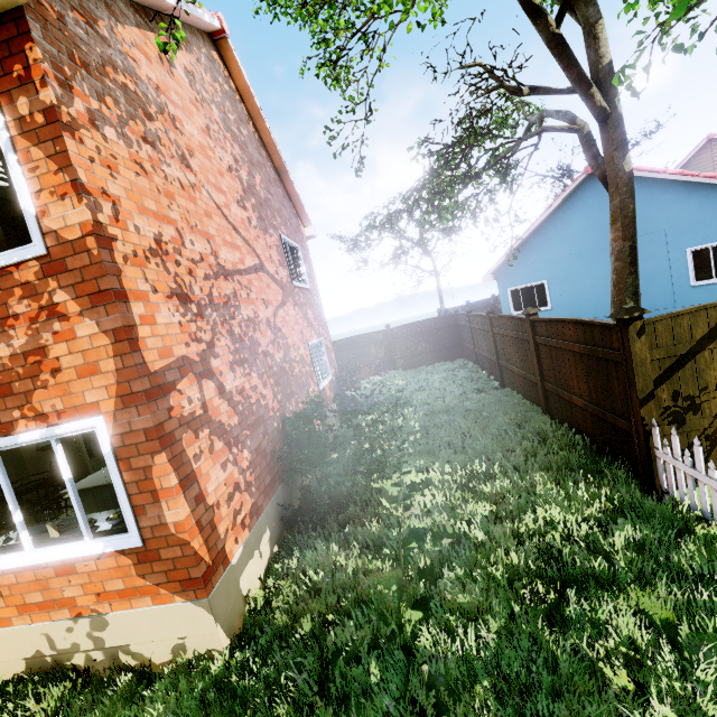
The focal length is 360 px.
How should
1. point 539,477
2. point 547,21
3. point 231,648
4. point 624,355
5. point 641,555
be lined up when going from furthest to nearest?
point 547,21, point 539,477, point 624,355, point 231,648, point 641,555

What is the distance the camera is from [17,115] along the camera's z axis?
321 centimetres

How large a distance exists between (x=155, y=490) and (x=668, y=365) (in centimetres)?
623

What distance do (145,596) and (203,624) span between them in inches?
27.0

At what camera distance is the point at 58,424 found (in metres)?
3.60

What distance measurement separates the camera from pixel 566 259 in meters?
16.3

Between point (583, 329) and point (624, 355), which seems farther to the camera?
point (583, 329)

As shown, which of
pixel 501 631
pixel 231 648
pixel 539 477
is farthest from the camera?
pixel 539 477

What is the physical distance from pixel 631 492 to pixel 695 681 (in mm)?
2581

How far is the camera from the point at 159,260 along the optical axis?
4.18 meters

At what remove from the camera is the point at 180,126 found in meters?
5.42

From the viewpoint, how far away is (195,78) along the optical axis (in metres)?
6.34

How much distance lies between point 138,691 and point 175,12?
9175 millimetres

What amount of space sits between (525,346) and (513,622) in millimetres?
6305

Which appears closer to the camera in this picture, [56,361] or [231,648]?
[56,361]

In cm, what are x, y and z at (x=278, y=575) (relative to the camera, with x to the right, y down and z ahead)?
(-108, 291, 481)

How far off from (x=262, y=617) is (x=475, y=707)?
2.48m

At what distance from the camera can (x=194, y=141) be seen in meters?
5.75

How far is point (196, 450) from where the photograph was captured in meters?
4.07

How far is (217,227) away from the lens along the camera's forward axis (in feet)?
19.4

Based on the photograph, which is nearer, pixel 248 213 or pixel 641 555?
pixel 641 555

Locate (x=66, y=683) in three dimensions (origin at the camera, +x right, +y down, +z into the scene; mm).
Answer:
(-3073, 3427, 3775)

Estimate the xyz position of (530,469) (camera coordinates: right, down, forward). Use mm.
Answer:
(2768, 1794, 5770)
